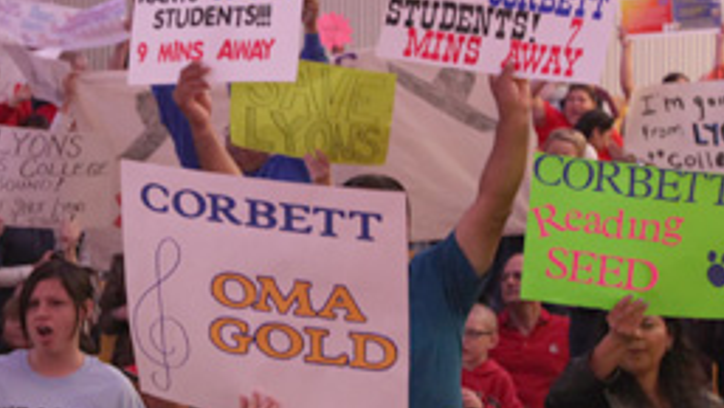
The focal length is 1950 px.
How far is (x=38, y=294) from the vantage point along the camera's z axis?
5.34 m

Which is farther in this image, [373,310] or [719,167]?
[719,167]

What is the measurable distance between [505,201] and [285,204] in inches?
25.0

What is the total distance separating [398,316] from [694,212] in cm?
84

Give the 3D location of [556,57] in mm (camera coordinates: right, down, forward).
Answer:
(523, -395, 5234)

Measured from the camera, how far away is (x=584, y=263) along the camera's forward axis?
4.61 m

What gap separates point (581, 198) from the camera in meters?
4.59

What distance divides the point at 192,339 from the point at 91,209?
408cm

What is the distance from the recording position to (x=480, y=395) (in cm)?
669

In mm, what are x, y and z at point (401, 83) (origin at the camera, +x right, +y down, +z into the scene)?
(194, -595, 9594)

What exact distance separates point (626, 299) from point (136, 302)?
1.15 metres

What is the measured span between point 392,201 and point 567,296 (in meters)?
0.61

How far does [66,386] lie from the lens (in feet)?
17.4

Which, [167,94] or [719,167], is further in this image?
[719,167]

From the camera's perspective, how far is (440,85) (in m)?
9.55

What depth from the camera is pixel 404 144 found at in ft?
31.1

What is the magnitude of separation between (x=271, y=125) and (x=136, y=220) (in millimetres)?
1971

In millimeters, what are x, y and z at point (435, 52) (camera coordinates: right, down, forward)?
(199, -413, 5304)

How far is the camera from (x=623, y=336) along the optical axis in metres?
4.63

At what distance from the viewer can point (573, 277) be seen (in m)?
4.61

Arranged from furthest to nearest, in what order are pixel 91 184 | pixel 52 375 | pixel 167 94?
1. pixel 91 184
2. pixel 167 94
3. pixel 52 375

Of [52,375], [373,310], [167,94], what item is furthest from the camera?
[167,94]

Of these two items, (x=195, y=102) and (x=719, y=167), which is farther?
(x=719, y=167)
